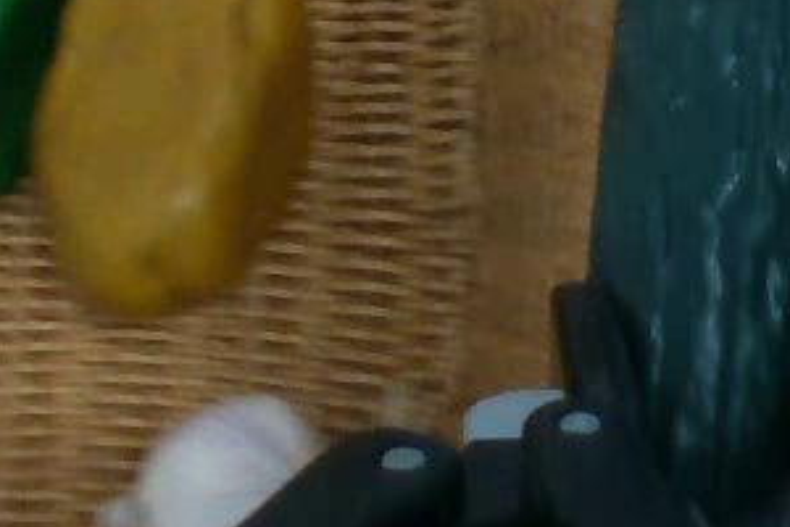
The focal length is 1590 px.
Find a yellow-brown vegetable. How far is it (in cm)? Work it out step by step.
Location: (172, 130)
Edge pixels: (40, 111), (309, 111)
Size in the image = 309 - 40 = 269 px
Physical size ≈ 5.9 cm
Distance from the camera = focal length × physical size / size in the image = 1590 × 5.9 / 269 = 34.9 cm
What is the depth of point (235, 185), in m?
0.335
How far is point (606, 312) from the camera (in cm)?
18.3
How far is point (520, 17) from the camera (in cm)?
37.3
